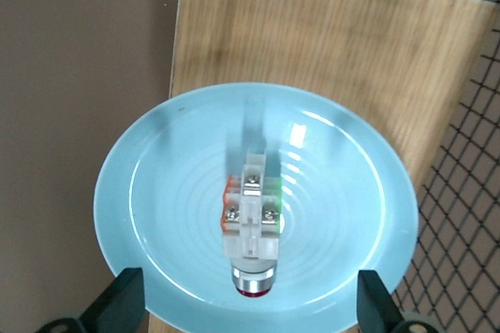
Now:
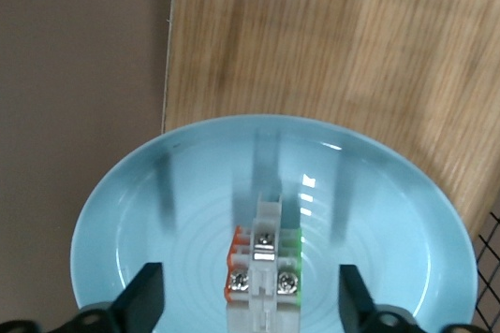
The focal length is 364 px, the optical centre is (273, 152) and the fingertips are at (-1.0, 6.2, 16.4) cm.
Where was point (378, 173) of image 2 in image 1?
[343, 133]
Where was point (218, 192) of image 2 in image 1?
[215, 148]
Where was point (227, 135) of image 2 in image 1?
[223, 100]
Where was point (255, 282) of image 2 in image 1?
[244, 212]
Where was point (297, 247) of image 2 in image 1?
[278, 189]
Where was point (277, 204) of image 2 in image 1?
[262, 155]
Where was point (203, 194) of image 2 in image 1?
[202, 149]
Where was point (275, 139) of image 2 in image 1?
[262, 105]
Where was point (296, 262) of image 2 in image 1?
[276, 199]
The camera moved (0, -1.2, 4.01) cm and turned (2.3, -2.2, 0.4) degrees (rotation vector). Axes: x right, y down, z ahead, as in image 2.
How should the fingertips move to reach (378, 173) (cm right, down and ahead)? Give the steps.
Same point in image 1: (343, 133)
Lens distortion: small
With the camera's turn undone = (343, 133) rotated by (-2.3, 2.2, -0.4) degrees = (357, 147)
Shift in y = 147 - 173 = -26 px
Pixels from centre = 147 - 152 = -5 px
Depth = (focal length * move down - pixels from centre * move ahead) / shift = (364 * (-1.2) - (-5) * 4.01) / (-26) = (-436.8 - (-20.05)) / (-26) = -416.75 / (-26) = 16.0 cm
Right of the camera = (x - centre x) * depth / focal length = (378 - 273) * 16.0 / 364 = 4.6 cm
Down from the camera = (y - centre y) * depth / focal length = (173 - 152) * 16.0 / 364 = 0.9 cm
Offset = (right, down, depth) - fingertips = (4.6, 0.9, 16.0) - (-1.0, 6.2, 16.4) = (5.6, -5.3, -0.4) cm
Between the fingers? no
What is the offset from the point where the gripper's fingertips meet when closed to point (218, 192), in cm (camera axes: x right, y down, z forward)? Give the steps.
Same point in image 1: (215, 148)
Lens distortion: small
With the camera's turn undone = (215, 148) rotated by (-2.3, 2.2, -0.4) degrees = (229, 163)
Shift in y = 163 - 192 = -29 px
Pixels from centre = 163 - 152 = 11 px
Depth = (focal length * move down - pixels from centre * move ahead) / shift = (364 * (-1.2) - 11 * 4.01) / (-29) = (-436.8 - 44.11) / (-29) = -480.91 / (-29) = 16.6 cm
Right of the camera = (x - centre x) * depth / focal length = (218 - 273) * 16.6 / 364 = -2.5 cm
Down from the camera = (y - centre y) * depth / focal length = (192 - 152) * 16.6 / 364 = 1.8 cm
Offset = (right, down, depth) - fingertips = (-2.5, 1.8, 16.6) - (-1.0, 6.2, 16.4) = (-1.5, -4.4, 0.2) cm
Between the fingers? no
